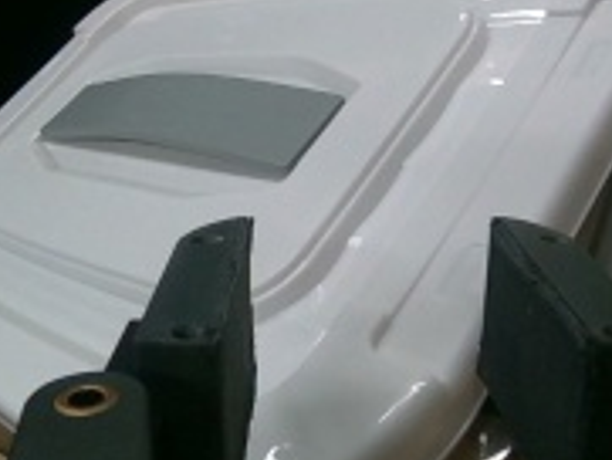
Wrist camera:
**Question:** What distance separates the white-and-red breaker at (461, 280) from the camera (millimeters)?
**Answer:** No white-and-red breaker visible

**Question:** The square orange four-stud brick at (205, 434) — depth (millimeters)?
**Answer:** Not in this picture

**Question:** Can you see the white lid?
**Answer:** Yes

